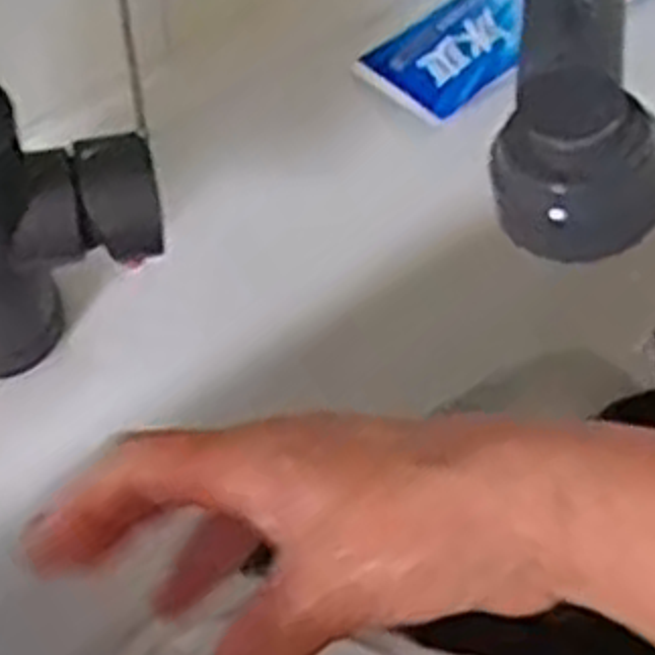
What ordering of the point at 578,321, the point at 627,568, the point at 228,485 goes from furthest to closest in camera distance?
the point at 578,321 > the point at 228,485 > the point at 627,568

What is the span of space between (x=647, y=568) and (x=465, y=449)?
0.05 m

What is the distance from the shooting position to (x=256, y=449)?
0.35 meters

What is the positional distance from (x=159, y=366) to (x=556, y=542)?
0.21 metres

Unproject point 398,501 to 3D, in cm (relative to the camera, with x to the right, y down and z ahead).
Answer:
(1.8, 4.3, 32.8)

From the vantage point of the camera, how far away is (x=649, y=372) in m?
0.59

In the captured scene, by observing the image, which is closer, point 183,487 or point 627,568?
point 627,568

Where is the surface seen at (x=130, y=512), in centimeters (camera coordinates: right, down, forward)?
(-5.6, 5.3, 37.3)

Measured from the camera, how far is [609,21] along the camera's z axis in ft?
1.16

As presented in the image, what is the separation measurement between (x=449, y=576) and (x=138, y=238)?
160 millimetres

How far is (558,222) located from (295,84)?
201 millimetres

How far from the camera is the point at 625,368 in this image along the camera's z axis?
23.42 inches

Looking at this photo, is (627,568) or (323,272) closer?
(627,568)

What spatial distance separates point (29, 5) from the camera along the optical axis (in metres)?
0.51

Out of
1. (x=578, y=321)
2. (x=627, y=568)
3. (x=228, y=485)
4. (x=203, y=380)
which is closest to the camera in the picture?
(x=627, y=568)

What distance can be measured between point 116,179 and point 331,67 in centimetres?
16.3

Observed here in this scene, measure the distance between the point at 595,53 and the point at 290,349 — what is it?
0.20 m

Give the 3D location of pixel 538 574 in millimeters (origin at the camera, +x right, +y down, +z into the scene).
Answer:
(52, 61, 329)

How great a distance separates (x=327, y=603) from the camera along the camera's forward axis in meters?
0.33

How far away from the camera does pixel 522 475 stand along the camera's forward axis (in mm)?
325

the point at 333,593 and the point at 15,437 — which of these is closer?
the point at 333,593

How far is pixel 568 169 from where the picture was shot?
0.37 m

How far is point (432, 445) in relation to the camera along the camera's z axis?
33.5 centimetres
